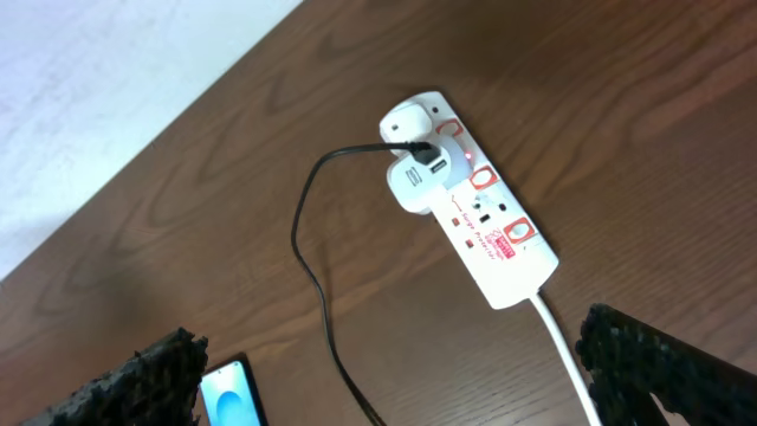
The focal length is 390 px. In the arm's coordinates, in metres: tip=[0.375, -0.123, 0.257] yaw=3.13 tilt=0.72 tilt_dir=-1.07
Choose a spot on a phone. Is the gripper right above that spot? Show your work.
Phone: pixel (227, 385)
Going straight down, the gripper lands at: (494, 303)
Error right in the image ≈ -0.300 m
Error up in the image ≈ -0.099 m
Image right, in the arm's axes = (cos(yaw), sin(yaw)) = (cos(3.13), sin(3.13)) = (-1.000, 0.012)
Image up, in the arm's axes = (-sin(yaw), cos(yaw)) = (-0.012, -1.000)
Move = error right × image right + error up × image up = -0.300 × (-1.000, 0.012) + (-0.099) × (-0.012, -1.000) = (0.301, 0.095) m
Target = tip + move = (0.375, -0.123) + (0.301, 0.095) = (0.676, -0.028) m
Distance to move = √(0.301² + 0.095²) = 0.316 m
Lined up (within 0.02 m)? 0.316 ≥ 0.02, so no
